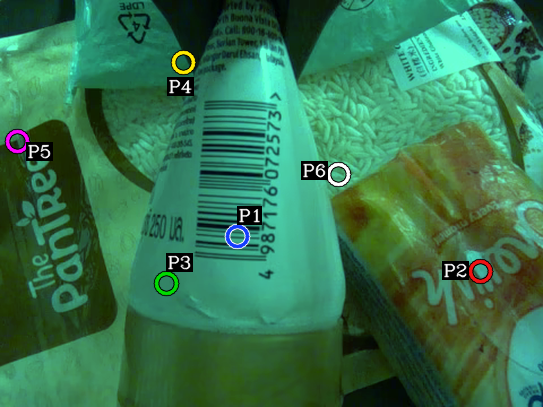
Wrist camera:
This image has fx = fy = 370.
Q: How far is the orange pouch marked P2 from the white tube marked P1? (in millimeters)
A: 61
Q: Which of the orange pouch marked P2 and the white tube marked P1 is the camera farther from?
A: orange pouch
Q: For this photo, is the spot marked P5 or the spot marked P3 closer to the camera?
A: spot marked P3
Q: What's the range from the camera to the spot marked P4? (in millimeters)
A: 111
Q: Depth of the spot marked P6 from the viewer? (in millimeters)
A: 123
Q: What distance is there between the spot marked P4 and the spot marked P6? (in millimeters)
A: 61
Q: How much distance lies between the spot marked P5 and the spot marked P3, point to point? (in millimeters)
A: 92
